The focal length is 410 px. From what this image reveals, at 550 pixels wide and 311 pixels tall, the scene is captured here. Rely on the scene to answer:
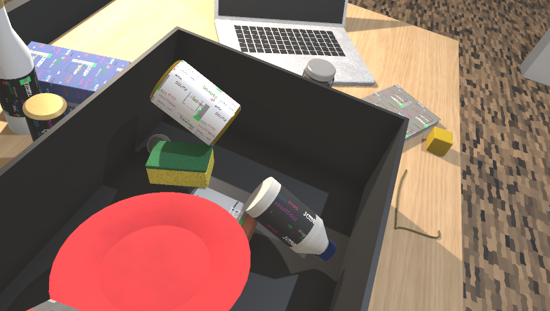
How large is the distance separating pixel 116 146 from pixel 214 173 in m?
0.16

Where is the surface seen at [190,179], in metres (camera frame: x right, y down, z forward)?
(-0.119, 0.035, 0.573)

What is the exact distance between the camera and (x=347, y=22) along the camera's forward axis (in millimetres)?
1157

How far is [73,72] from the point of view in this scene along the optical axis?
700 mm

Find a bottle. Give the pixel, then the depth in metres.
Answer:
[289, 220], 0.536 metres

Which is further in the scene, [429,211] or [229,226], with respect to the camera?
[429,211]

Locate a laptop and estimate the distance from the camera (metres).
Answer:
[291, 30], 1.036 metres

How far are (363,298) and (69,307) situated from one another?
269 mm

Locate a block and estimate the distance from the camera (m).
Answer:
(439, 141), 0.820 m

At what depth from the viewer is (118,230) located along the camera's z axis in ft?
1.54

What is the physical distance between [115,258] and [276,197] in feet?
0.68

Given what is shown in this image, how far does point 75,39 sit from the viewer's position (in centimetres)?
85.7

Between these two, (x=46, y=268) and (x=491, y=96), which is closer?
(x=46, y=268)

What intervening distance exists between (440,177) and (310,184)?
273 mm

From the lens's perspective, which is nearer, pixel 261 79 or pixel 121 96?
pixel 121 96

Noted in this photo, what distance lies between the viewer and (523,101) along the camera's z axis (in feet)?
7.72

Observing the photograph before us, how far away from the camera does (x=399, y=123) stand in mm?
625

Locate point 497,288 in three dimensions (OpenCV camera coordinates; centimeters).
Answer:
(79.1, 47.4, 145.1)

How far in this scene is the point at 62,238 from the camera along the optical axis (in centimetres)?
55.6

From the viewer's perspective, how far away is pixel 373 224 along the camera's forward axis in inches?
20.23
